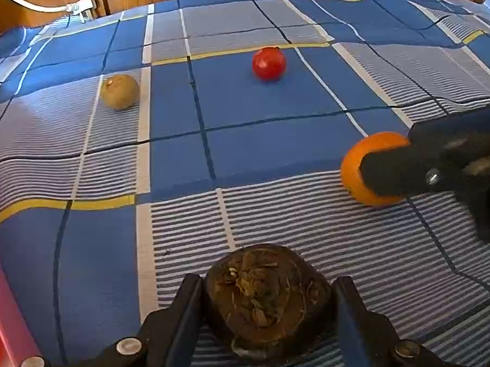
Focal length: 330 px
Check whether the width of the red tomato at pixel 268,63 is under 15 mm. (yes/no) No
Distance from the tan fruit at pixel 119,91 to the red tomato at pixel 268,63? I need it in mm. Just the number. 107
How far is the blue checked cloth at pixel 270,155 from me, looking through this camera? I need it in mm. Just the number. 183
